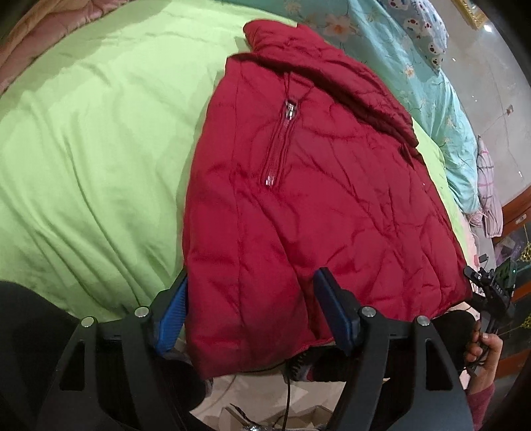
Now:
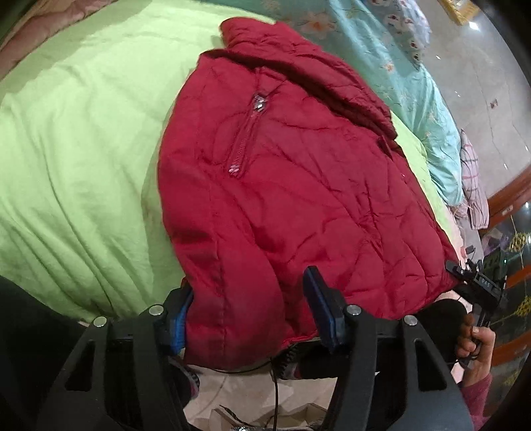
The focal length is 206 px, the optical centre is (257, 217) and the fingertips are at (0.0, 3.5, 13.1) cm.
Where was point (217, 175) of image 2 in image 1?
[254, 187]
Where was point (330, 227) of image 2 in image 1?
[358, 238]
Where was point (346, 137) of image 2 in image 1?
[371, 145]
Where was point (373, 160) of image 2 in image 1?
[396, 169]
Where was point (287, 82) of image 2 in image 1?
[315, 88]
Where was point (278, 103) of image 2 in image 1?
[308, 110]
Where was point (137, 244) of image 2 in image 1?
[174, 253]
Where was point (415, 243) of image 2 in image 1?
[432, 253]
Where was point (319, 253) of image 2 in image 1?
[347, 264]
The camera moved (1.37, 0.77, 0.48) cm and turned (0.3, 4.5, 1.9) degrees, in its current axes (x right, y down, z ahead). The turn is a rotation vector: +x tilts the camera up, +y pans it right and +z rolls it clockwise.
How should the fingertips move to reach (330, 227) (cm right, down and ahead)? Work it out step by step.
Match in image 1: (358, 238)
Lens distortion: small
With the camera's turn undone = (358, 238) rotated by (-0.3, -4.5, -1.9) degrees = (339, 235)
Parallax in x = 339 − 330 = 9 px, too small to triangulate
Depth by eye ≈ 15.6 cm
Right of the camera ≈ 5.8 cm
Down from the camera ≈ 0.8 cm
Offset = (right, down, depth) − fingertips = (5.8, 0.8, 15.6) − (0.0, 3.5, 13.1) = (5.8, -2.7, 2.5) cm
Would the fingertips close on that exact spot? no
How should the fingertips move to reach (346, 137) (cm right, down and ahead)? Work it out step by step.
Match in image 1: (371, 145)
Lens distortion: too large to triangulate
Depth by eye ≈ 26.6 cm
Right of the camera ≈ 13.3 cm
Down from the camera ≈ -11.8 cm
Offset = (right, down, depth) − fingertips = (13.3, -11.8, 26.6) − (0.0, 3.5, 13.1) = (13.3, -15.3, 13.5) cm
Would the fingertips close on that exact spot? no
